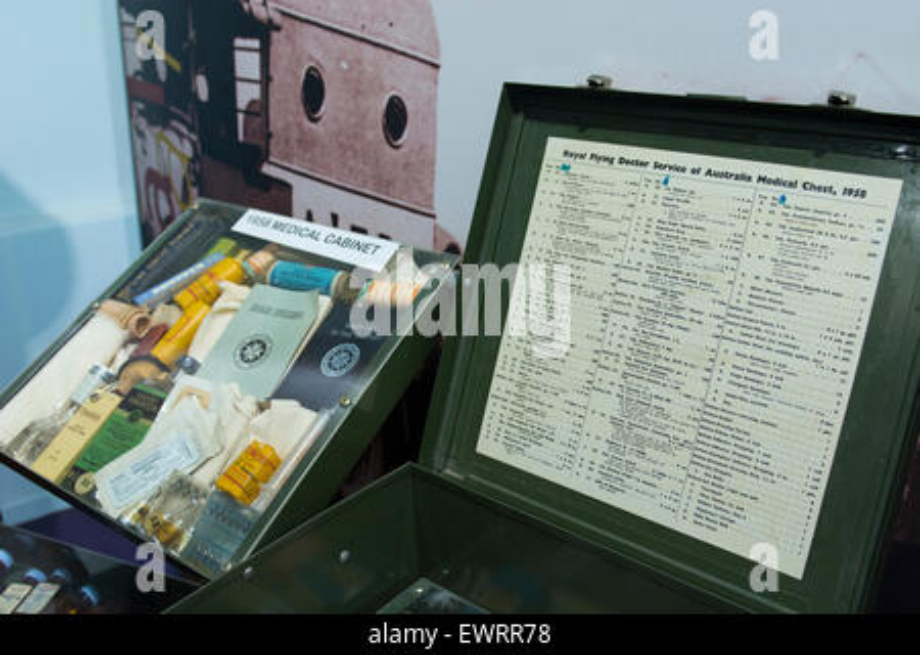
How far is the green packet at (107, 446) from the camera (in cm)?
97.5
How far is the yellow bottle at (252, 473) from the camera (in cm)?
86.1
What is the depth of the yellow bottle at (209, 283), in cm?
110.9
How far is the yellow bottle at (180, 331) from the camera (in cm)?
105.8
